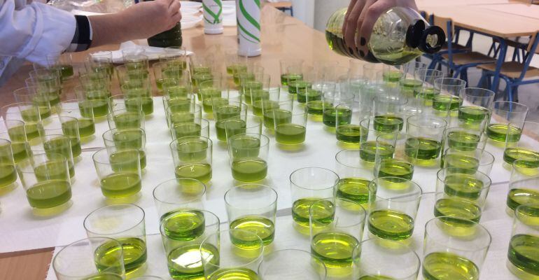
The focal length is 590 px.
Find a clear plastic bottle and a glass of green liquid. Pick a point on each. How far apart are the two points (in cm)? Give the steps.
Clear plastic bottle: pixel (390, 36), depth ~ 100.6 cm
Glass of green liquid: pixel (336, 232), depth ~ 71.5 cm
Gap in the image plane ~ 31.6 cm
Depth gap = 100.6 - 71.5 = 29.1 cm
Distance = sqrt(gap in the image plane**2 + depth gap**2) = sqrt(31.6**2 + 29.1**2) = 43.0 cm
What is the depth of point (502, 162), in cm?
92.1
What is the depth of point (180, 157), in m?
0.89
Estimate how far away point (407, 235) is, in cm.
73.8
